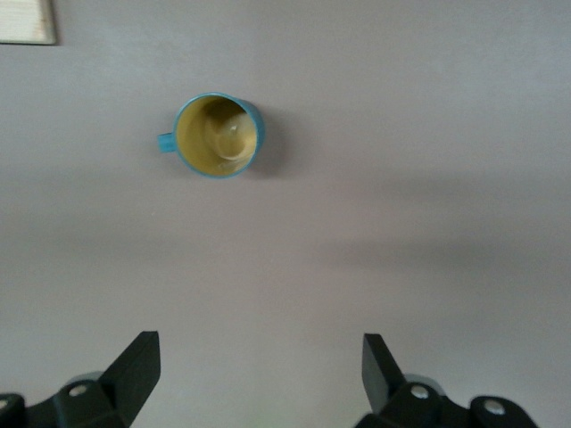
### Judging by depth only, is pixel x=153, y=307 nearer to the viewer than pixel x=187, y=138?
No.

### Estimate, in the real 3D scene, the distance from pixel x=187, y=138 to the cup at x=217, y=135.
6.3 cm.

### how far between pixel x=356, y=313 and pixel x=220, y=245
21.2 cm.

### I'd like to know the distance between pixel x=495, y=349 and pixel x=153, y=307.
49.9 cm.

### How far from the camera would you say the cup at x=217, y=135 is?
42.4 cm.

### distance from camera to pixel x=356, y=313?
48.7 cm.

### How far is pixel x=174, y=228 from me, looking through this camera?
46.4 cm.

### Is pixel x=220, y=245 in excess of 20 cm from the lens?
Yes.

